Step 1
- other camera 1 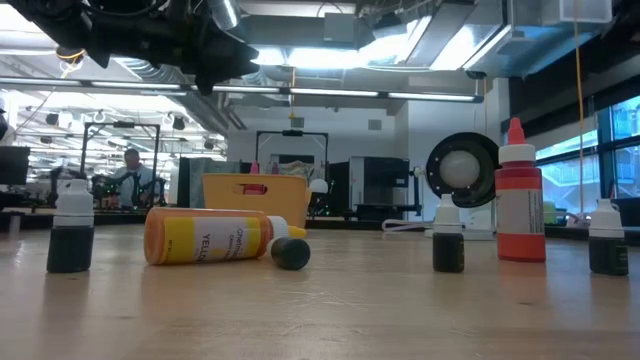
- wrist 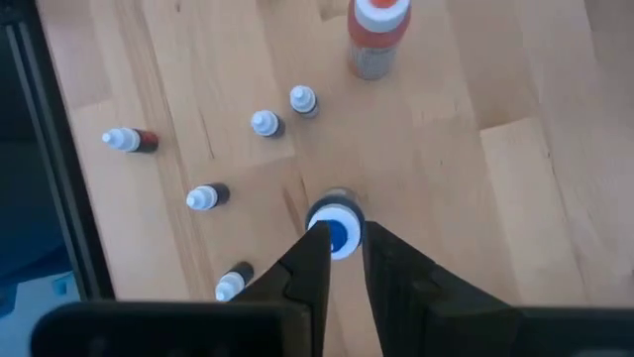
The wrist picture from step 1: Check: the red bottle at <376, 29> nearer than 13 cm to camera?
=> Nope.
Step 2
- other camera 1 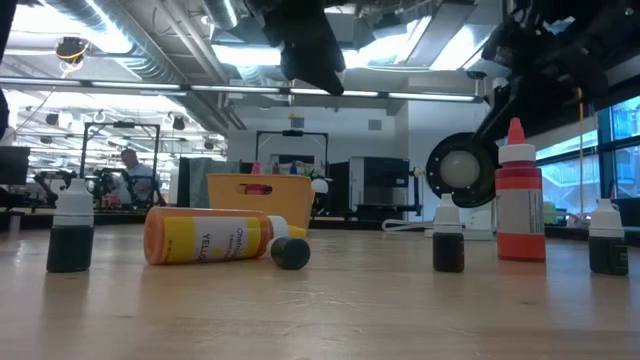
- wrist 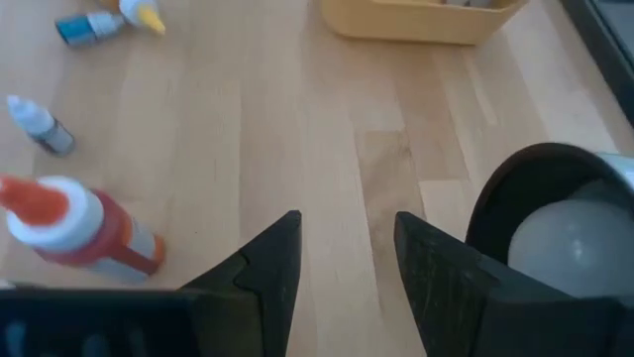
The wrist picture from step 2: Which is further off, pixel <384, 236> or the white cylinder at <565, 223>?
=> Pixel <384, 236>.
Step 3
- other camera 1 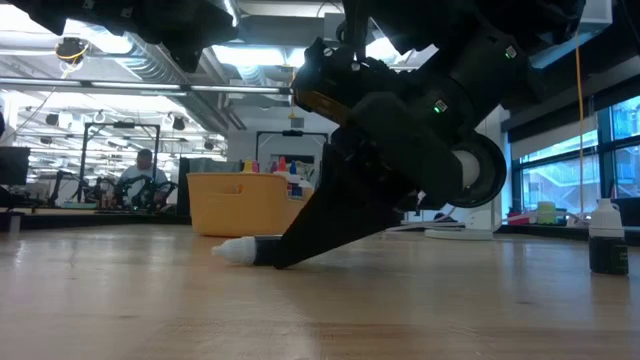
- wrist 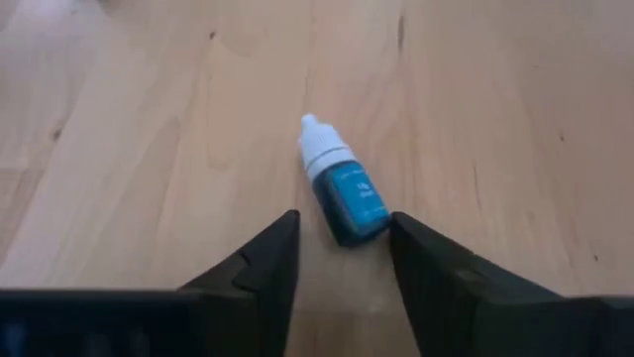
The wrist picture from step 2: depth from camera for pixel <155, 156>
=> 22.8 cm.
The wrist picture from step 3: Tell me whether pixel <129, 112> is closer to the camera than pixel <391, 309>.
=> Nope.
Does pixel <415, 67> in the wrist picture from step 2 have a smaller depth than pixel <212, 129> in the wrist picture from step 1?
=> Nope.
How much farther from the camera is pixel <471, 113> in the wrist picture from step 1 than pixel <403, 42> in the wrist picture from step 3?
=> 9.5 cm.
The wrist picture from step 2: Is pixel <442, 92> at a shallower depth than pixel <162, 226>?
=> Nope.
